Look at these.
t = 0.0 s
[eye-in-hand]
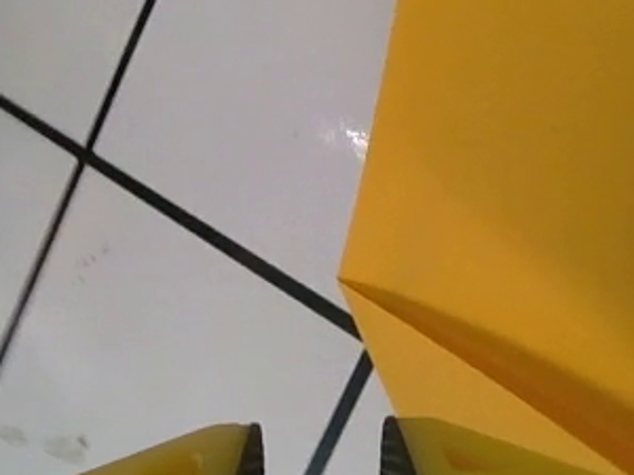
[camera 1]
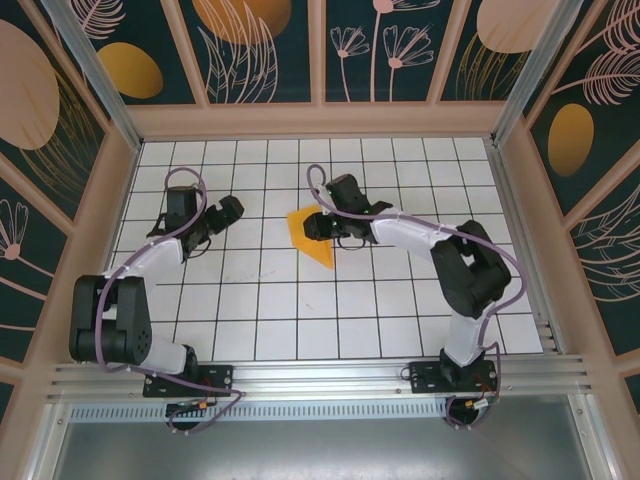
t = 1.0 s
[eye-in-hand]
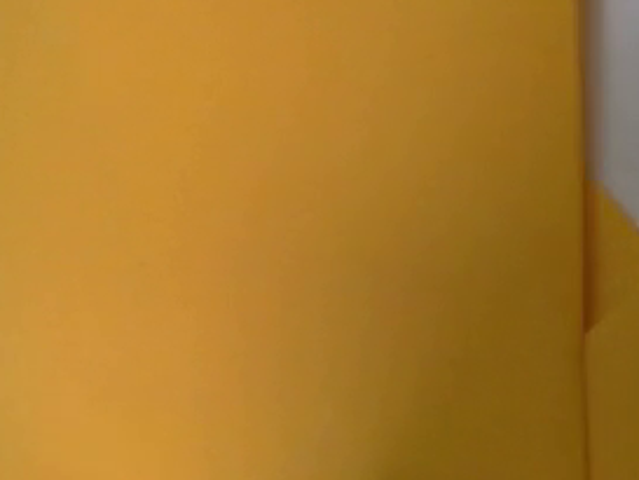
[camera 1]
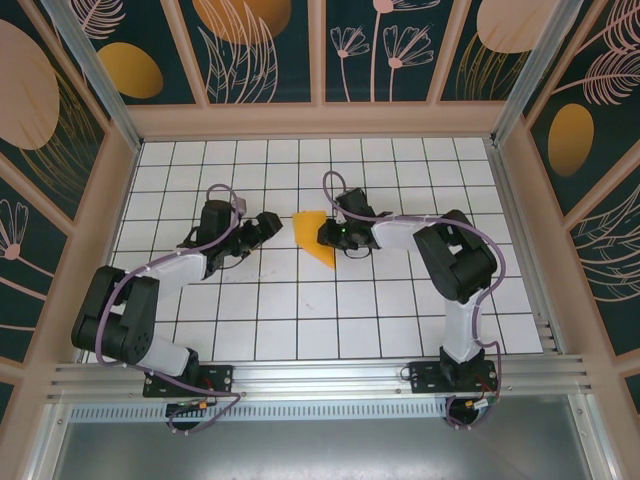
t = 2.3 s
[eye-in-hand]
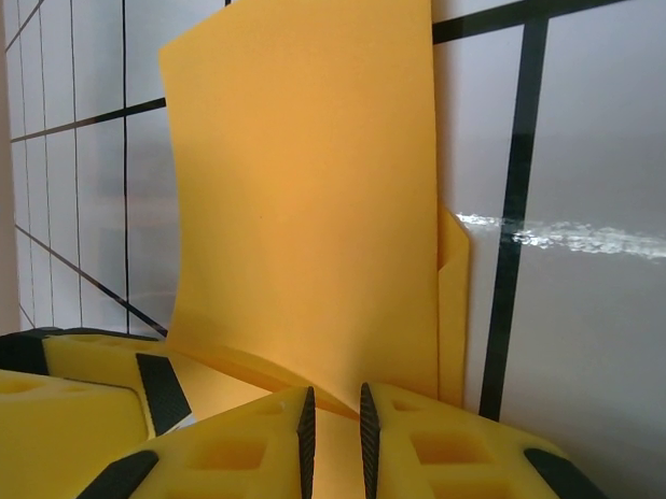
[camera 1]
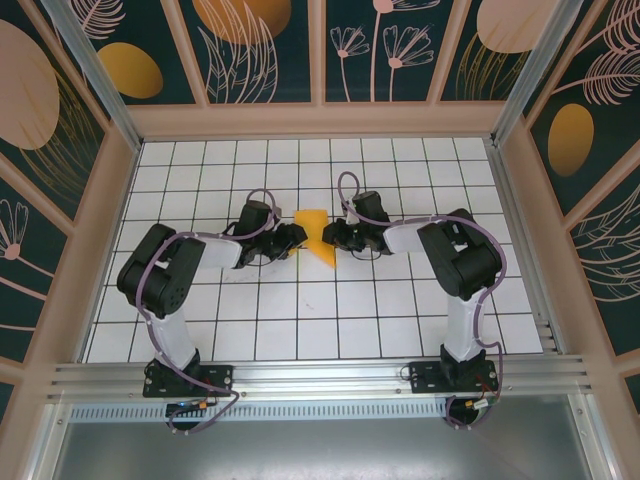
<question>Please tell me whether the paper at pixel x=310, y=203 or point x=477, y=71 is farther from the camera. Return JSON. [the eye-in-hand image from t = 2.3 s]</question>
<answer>{"result": "paper at pixel x=310, y=203"}</answer>
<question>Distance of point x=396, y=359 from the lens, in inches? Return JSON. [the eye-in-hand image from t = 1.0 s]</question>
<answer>{"result_in": 3.6}</answer>
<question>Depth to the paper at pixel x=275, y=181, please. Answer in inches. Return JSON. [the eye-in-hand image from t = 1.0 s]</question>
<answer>{"result_in": 3.9}</answer>
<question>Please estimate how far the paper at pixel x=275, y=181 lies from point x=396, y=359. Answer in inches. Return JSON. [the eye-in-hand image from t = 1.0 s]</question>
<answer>{"result_in": 0.9}</answer>
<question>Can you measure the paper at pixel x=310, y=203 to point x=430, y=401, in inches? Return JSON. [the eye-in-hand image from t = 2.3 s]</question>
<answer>{"result_in": 2.1}</answer>
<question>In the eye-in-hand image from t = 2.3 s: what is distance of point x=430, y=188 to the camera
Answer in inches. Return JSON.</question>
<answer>{"result_in": 3.3}</answer>
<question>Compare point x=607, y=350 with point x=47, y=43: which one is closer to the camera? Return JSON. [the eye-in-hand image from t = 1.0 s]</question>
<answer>{"result": "point x=607, y=350"}</answer>
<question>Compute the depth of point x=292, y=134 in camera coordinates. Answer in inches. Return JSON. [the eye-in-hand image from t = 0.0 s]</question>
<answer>{"result_in": 7.8}</answer>
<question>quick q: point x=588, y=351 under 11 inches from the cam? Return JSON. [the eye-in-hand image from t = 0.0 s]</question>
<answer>{"result": true}</answer>
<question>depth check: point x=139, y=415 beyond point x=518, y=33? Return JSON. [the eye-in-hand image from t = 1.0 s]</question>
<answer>{"result": true}</answer>
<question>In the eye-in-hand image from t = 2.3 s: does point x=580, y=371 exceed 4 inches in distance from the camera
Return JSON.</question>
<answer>{"result": false}</answer>
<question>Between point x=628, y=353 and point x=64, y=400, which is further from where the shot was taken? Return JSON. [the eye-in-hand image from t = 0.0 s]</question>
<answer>{"result": "point x=64, y=400"}</answer>
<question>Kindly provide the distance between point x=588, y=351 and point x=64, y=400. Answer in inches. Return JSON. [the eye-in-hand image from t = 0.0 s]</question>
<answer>{"result_in": 5.5}</answer>
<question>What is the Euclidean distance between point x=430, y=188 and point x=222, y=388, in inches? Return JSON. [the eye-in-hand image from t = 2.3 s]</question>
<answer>{"result_in": 3.5}</answer>
